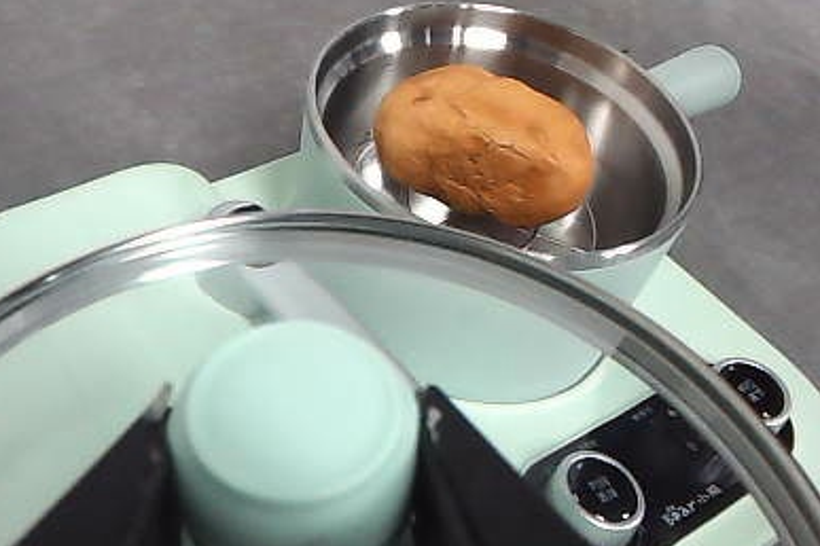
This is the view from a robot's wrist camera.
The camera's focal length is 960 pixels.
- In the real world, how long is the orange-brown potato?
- It's 92 mm long.
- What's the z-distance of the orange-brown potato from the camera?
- About 383 mm.
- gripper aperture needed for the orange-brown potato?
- Just about 59 mm.
